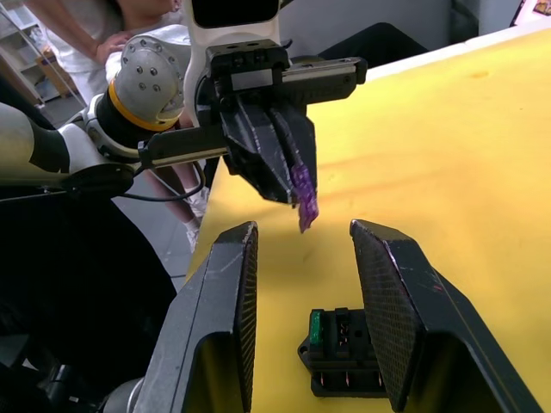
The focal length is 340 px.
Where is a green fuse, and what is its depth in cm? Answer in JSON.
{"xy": [316, 316], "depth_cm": 20.9}
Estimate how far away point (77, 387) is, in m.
0.545
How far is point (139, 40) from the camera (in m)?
0.243
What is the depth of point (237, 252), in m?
0.075
